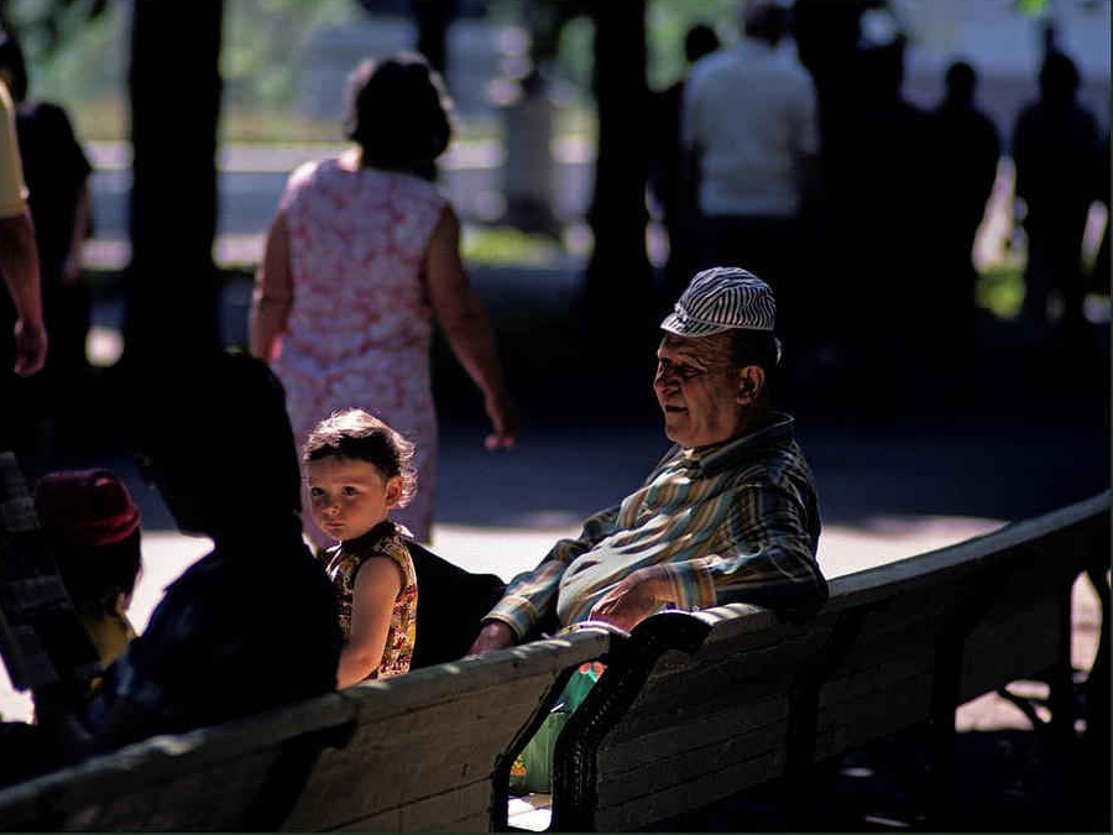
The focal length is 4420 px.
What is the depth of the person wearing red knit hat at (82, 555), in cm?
743.7
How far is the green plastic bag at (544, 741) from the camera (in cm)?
814.8
